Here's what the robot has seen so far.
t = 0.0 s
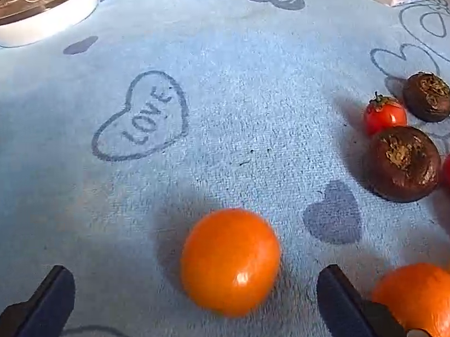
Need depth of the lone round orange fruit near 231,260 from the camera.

Roughly 11.1 cm.

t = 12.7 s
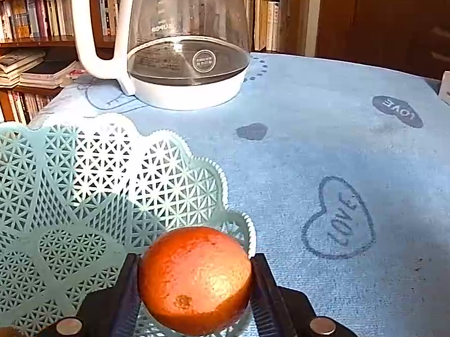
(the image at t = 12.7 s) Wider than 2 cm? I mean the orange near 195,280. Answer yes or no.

Yes.

